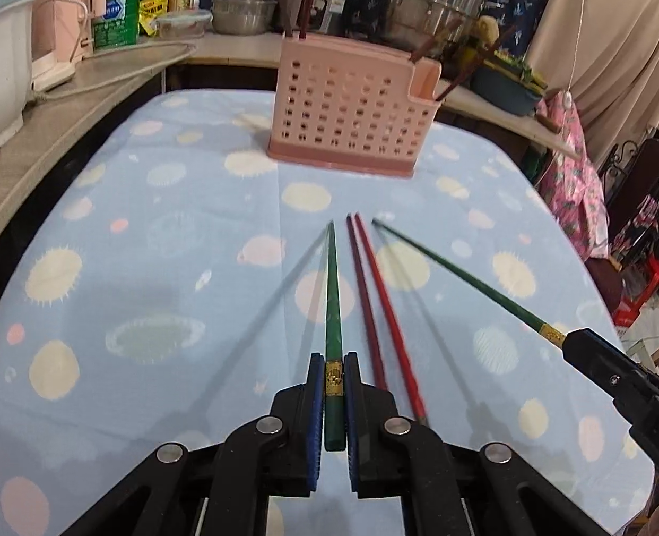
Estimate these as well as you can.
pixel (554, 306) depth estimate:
0.297 m
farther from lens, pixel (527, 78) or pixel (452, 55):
Pixel (452, 55)
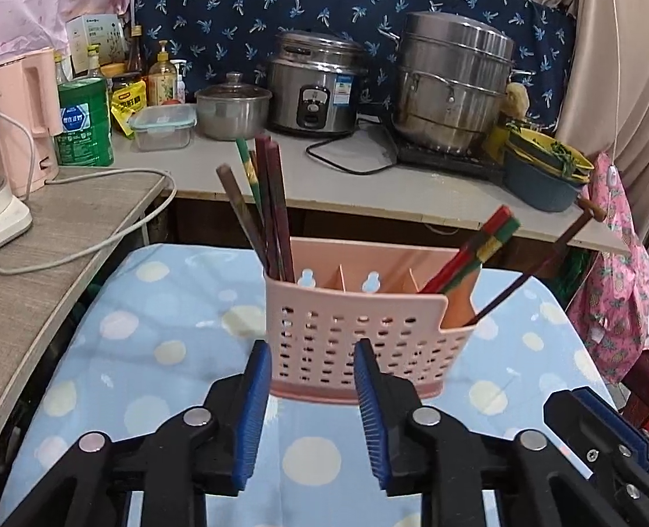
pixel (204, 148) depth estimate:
0.731 m
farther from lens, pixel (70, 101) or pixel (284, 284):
Pixel (70, 101)
